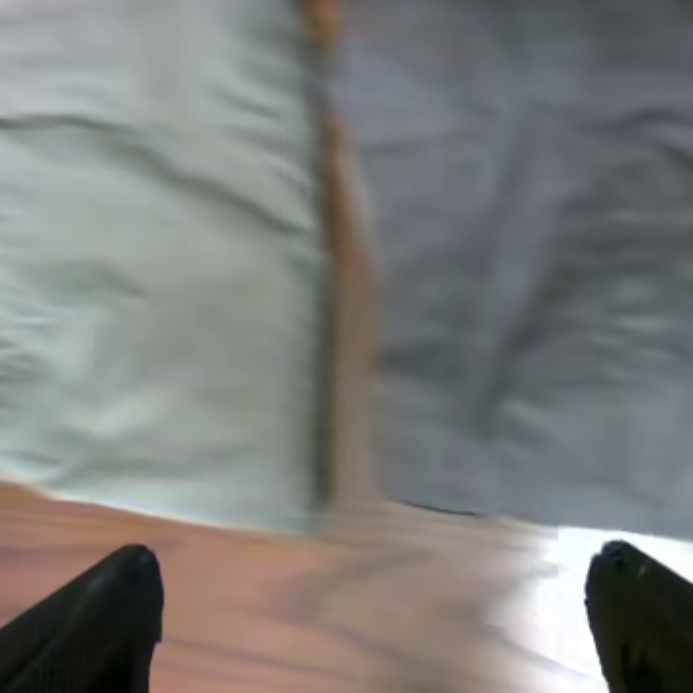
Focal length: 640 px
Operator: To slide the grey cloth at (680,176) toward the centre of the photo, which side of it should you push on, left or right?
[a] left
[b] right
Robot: [b] right
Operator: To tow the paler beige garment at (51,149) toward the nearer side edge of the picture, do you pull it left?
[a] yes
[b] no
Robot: [a] yes
